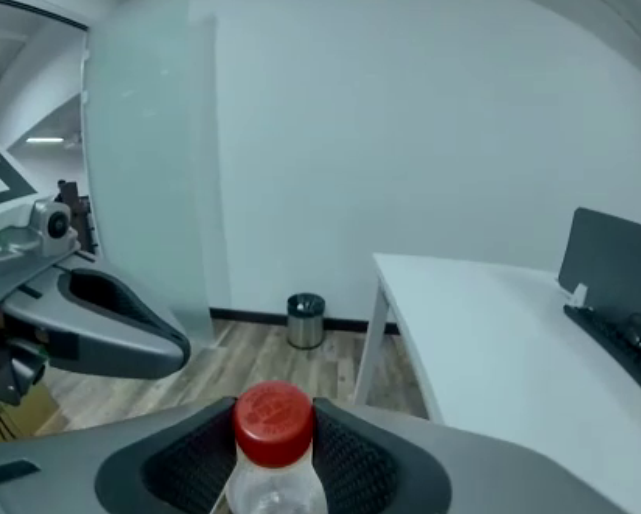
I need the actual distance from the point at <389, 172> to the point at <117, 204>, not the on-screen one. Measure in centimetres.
About 169.4 centimetres
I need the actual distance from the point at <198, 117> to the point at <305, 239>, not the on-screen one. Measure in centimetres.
About 99.0 centimetres
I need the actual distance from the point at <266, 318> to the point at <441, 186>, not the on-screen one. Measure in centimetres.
About 142.5 centimetres
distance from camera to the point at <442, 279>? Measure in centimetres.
About 60.9 centimetres
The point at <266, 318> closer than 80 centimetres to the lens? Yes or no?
No
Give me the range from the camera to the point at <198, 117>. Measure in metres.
About 1.185 metres
